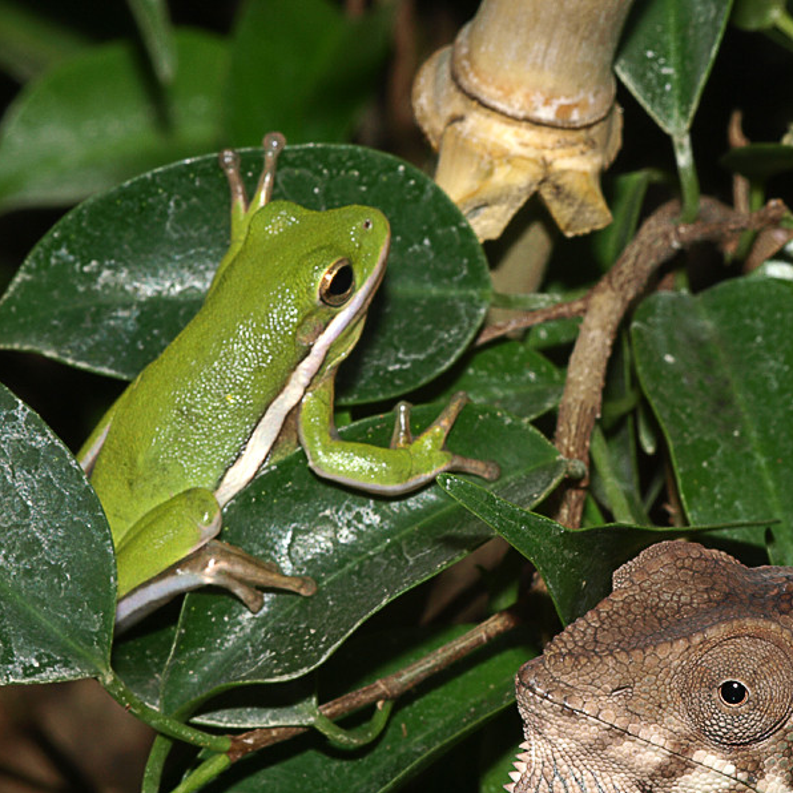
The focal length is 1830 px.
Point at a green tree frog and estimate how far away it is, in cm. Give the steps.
Location: (250, 401)
Edges: (127, 624), (354, 205)
Apparent span = sqrt((354 - 127)^2 + (624 - 205)^2) = 477 px
Actual span ≈ 4.9 cm
Depth = focal length * actual span / apparent span = 1830 * 4.9 / 477 = 18.8 cm
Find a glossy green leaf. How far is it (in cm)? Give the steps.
Location: (185, 241)
Edges: (13, 281), (484, 261)
Apparent span = sqrt((484 - 13)^2 + (281 - 261)^2) = 471 px
Actual span ≈ 4.5 cm
Depth = focal length * actual span / apparent span = 1830 * 4.5 / 471 = 17.5 cm
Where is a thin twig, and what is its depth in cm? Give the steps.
Location: (616, 308)
Edges: (558, 520), (704, 198)
Apparent span = sqrt((704 - 558)^2 + (520 - 198)^2) = 354 px
Actual span ≈ 3.4 cm
Depth = focal length * actual span / apparent span = 1830 * 3.4 / 354 = 17.6 cm
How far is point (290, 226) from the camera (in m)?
0.19
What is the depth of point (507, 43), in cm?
16.5
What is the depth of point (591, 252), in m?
0.20
